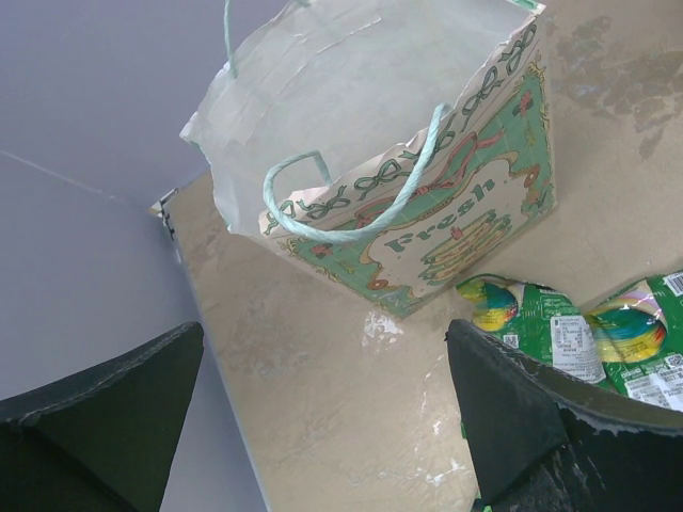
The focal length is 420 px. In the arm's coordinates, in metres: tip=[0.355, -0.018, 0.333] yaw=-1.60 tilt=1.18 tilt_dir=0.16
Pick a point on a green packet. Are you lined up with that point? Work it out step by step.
Green packet: at (535, 319)
Where the gripper would land if it went straight down: (462, 368)
Error right in the picture: about 0.073 m
Error up in the picture: about 0.037 m
Picture right, in the arm's axes = (cos(yaw), sin(yaw)) = (cos(-1.60), sin(-1.60)) = (-0.029, -1.000)
Picture up, in the arm's axes = (-sin(yaw), cos(yaw)) = (1.000, -0.029)
Move = error right * picture right + error up * picture up = 0.073 * (-0.029, -1.000) + 0.037 * (1.000, -0.029) = (0.035, -0.074) m
New position = tip + move = (0.355, -0.018) + (0.035, -0.074) = (0.390, -0.092) m
Distance to move = sqrt(0.035^2 + (-0.074)^2) = 0.082 m
Lined up (within 0.02 m)? 0.082 >= 0.02, so no
